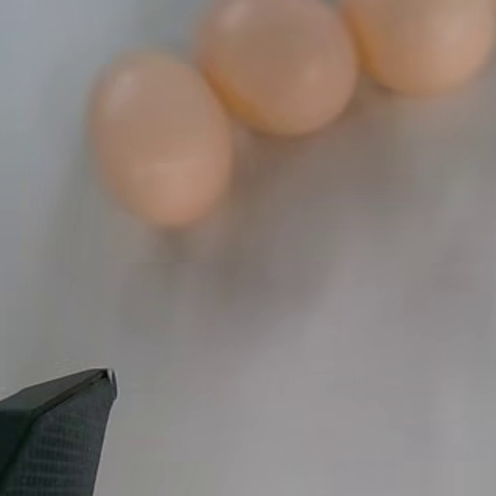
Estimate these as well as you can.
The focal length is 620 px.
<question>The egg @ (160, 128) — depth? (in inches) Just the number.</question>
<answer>6.2</answer>
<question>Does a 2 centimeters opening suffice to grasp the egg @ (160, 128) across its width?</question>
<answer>no</answer>
